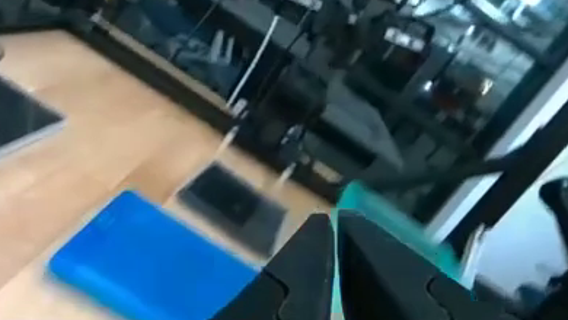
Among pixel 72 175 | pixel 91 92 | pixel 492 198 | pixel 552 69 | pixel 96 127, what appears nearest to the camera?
pixel 72 175

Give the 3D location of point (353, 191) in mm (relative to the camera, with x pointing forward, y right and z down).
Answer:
(724, 105, 47)

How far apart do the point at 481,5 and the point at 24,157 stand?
384.6 centimetres

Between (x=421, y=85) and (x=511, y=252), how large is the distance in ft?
4.670

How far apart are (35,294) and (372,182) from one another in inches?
22.51

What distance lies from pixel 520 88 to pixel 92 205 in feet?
12.809

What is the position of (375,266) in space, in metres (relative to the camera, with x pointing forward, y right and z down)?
(0.076, 0.015, 0.017)

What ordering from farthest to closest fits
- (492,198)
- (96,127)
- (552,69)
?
(552,69), (492,198), (96,127)

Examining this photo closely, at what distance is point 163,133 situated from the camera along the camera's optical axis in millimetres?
631

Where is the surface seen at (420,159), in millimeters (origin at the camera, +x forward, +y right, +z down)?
(3922, 1125, -8)

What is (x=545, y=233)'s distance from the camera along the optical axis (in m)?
3.338

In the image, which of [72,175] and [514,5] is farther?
[514,5]

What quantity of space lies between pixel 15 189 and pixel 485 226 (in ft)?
2.258

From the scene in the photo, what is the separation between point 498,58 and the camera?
3.686 m

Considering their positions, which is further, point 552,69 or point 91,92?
point 552,69

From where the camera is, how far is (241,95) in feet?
3.430

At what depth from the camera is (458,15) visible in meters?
3.658

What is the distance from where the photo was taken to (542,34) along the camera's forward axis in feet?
11.828

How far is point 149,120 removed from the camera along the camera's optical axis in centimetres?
63.7

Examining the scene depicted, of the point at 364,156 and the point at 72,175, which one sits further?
the point at 364,156

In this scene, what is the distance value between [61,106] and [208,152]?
0.212 meters

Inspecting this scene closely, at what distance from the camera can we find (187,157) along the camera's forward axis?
2.001 ft

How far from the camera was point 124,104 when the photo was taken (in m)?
0.629
